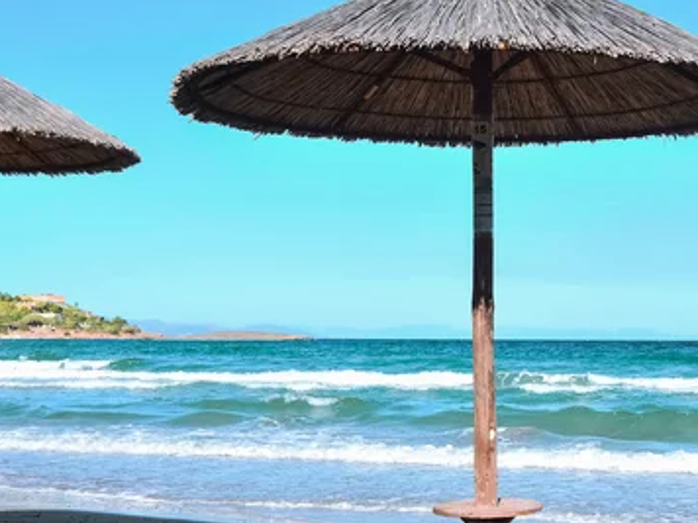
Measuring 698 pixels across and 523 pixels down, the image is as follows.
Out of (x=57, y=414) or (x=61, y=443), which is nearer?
(x=61, y=443)

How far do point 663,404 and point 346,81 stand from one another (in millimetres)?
16358

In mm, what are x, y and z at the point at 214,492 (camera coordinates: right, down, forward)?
(-1277, 2209, 11275)

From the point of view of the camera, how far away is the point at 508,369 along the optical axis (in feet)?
123

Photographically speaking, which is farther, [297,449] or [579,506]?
[297,449]

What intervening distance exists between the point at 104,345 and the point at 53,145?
5990 cm

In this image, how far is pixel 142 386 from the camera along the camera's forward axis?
29.0m

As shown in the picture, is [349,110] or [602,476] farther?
[602,476]

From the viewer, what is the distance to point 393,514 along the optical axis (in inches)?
395

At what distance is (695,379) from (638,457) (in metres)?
17.9

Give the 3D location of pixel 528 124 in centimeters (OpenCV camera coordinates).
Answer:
(108, -83, 692)

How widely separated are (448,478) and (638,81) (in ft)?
22.5

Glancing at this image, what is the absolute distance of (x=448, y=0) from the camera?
4.82m

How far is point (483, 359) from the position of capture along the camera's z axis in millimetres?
5190

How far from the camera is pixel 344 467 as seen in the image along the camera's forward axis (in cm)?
1312

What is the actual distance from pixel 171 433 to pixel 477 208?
12116mm

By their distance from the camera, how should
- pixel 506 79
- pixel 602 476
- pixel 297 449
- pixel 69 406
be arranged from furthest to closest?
pixel 69 406
pixel 297 449
pixel 602 476
pixel 506 79

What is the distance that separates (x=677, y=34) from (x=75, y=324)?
7929 centimetres

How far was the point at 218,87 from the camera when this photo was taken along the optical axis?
228 inches

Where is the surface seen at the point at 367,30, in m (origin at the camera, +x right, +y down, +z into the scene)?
(0.07, -0.93, 4.66)

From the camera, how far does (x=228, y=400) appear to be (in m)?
21.9

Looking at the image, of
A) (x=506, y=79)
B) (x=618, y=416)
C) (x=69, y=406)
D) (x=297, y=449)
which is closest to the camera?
(x=506, y=79)

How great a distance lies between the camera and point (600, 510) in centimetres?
993
